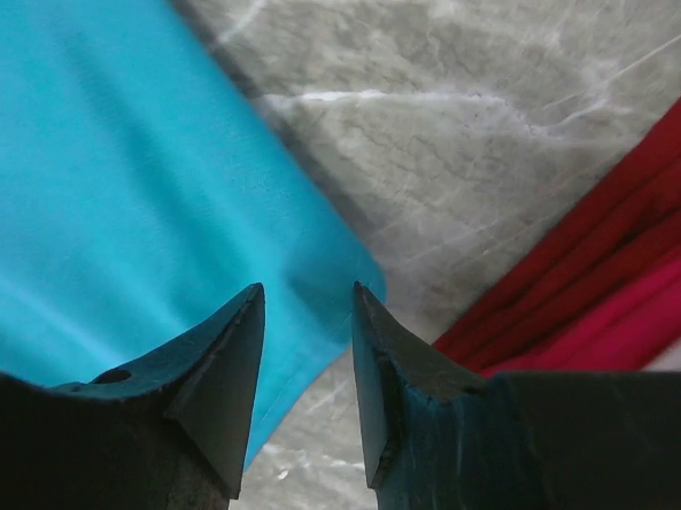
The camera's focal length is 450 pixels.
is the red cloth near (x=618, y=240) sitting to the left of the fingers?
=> No.
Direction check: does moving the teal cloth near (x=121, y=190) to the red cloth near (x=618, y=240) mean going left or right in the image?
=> Right.
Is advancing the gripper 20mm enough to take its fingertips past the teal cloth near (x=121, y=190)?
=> No.
